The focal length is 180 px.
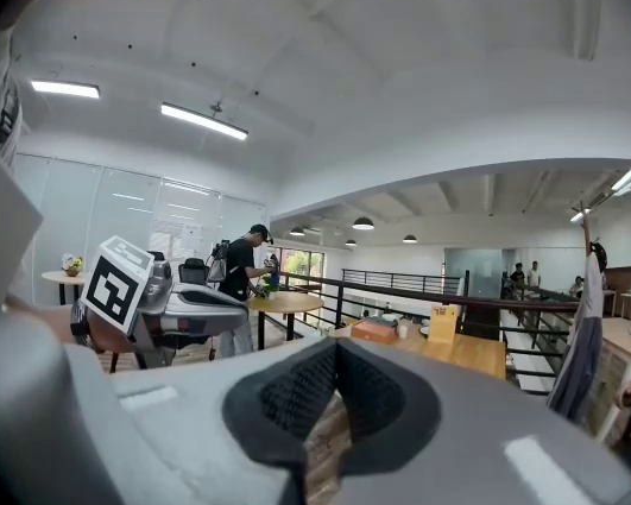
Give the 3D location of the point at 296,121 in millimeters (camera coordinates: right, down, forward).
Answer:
(-385, -2266, 2701)

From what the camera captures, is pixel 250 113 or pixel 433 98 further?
pixel 250 113

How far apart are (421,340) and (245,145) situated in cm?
402.4

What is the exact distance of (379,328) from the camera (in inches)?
40.23

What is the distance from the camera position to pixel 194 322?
0.179m

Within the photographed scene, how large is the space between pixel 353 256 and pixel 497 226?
5759 millimetres

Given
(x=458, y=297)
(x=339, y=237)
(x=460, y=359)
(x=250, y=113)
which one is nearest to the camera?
(x=460, y=359)

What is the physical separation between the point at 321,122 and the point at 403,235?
494.2 cm

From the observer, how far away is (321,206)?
281.3cm

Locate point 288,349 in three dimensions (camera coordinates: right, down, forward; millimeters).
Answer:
(-16, 52, 90)

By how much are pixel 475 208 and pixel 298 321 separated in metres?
5.877

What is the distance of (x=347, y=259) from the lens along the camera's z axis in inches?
319.23

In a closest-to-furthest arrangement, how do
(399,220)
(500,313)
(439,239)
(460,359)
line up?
(460,359) < (500,313) < (439,239) < (399,220)

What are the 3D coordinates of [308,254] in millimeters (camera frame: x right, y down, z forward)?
(-296, 99, 7347)

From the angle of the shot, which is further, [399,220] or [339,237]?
[339,237]

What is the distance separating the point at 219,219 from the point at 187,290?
3374 mm

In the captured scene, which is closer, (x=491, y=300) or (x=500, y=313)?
(x=491, y=300)

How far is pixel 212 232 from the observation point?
304.7 cm

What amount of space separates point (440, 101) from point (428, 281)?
581.4 centimetres

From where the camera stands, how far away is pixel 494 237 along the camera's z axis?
154.66 inches

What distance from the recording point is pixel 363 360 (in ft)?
0.260

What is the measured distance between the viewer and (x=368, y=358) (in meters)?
0.078

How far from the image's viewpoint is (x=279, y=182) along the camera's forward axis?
3803mm
